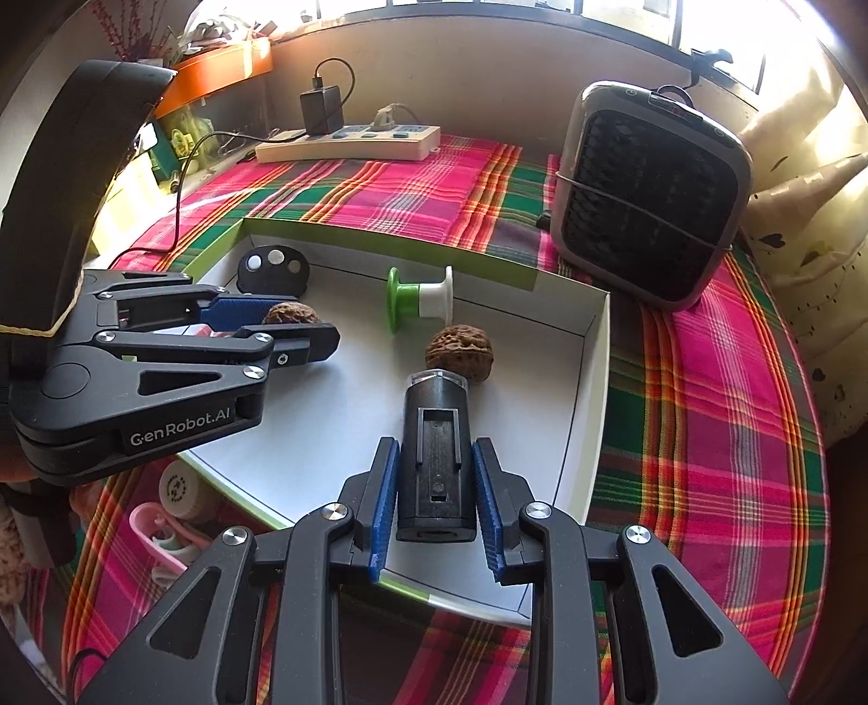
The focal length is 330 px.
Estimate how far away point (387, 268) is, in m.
0.187
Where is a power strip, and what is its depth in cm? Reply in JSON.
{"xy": [408, 143], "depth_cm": 30.6}
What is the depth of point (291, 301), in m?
0.158
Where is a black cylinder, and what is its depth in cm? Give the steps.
Location: (435, 480)
Opposite edges: (401, 456), (471, 456)
Size in pixels = 471 - 401 = 70 px
True size ≈ 2.4 cm
Depth = focal length · true size / size in pixels = 330 · 2.4 / 70 = 11.3 cm
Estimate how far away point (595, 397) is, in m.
0.121
